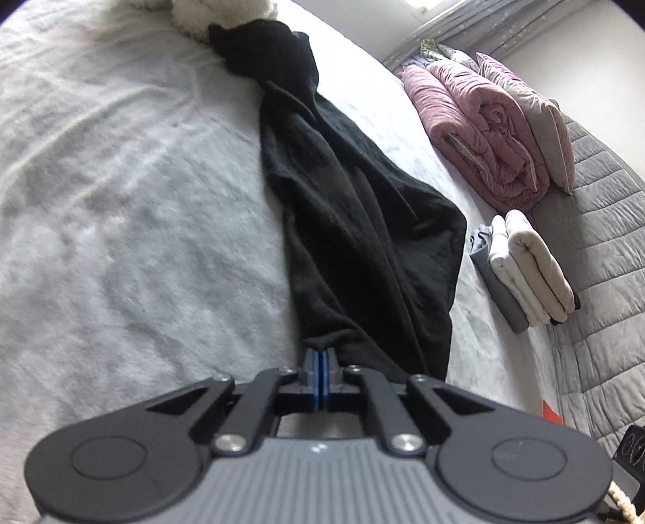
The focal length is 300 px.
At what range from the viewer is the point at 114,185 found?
0.13m

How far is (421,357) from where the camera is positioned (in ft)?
0.66

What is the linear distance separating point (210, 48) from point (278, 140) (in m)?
0.18

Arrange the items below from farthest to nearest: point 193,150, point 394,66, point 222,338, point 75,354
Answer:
1. point 394,66
2. point 193,150
3. point 222,338
4. point 75,354

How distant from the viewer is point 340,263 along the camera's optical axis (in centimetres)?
21.0

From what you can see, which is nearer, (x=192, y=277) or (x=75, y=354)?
(x=75, y=354)

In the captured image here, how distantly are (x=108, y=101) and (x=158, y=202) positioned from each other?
0.10m

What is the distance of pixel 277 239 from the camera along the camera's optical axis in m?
0.20

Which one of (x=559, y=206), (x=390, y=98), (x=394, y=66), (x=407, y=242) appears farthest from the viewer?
(x=394, y=66)

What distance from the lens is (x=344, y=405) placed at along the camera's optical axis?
0.10 m

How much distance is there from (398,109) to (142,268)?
0.80 meters

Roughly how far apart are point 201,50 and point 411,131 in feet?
1.78

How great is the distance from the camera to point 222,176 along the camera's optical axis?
189mm

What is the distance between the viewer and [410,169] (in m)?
0.46

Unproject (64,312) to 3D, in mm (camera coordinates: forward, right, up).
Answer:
(94, -108, -12)

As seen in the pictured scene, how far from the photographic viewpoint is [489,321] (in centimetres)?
40.3

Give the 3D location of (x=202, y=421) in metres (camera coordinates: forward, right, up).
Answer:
(0.069, -0.030, -0.036)

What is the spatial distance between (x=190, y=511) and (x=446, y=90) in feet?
3.73

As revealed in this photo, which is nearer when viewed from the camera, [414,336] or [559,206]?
[414,336]

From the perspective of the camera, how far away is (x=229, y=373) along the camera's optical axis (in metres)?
0.14

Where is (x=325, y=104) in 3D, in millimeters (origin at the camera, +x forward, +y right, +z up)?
(336, 10, 228)

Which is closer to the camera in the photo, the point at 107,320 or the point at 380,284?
the point at 107,320

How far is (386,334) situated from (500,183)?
36.44 inches
